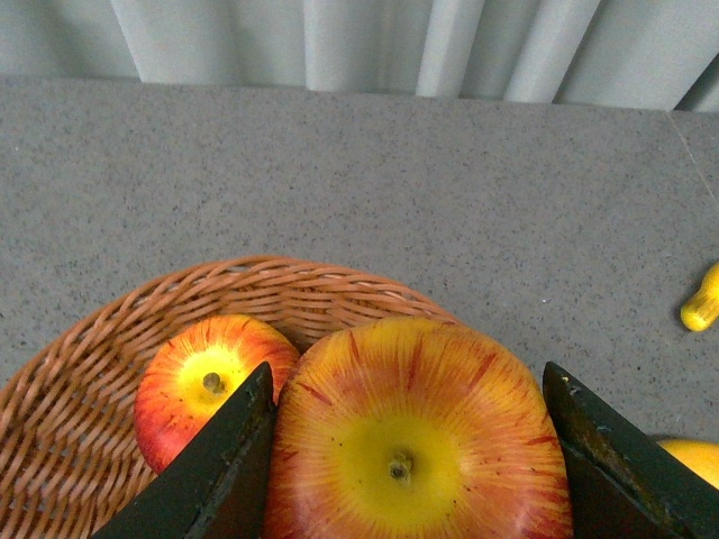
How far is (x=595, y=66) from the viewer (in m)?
0.409

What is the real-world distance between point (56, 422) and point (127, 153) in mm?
219

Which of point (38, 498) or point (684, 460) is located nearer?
point (38, 498)

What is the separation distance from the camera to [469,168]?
1.154ft

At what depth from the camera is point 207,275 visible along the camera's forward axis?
20.4 cm

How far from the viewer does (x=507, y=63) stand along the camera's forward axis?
40.1 cm

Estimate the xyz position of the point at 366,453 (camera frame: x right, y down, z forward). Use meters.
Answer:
(0.001, 0.032, 0.080)

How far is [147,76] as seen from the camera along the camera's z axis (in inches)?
14.79

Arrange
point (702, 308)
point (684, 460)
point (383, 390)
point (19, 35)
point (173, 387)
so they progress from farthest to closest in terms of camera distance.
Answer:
point (19, 35), point (702, 308), point (684, 460), point (173, 387), point (383, 390)

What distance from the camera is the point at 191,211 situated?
0.308 meters

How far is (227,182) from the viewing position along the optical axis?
0.325 m

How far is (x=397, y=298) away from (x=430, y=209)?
0.141 metres

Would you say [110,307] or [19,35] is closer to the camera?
[110,307]

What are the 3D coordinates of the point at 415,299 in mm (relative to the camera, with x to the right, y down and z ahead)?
(25, 10, 204)

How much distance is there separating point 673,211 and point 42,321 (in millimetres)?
442

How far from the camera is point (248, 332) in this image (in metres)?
0.178

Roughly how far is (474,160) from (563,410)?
0.303m
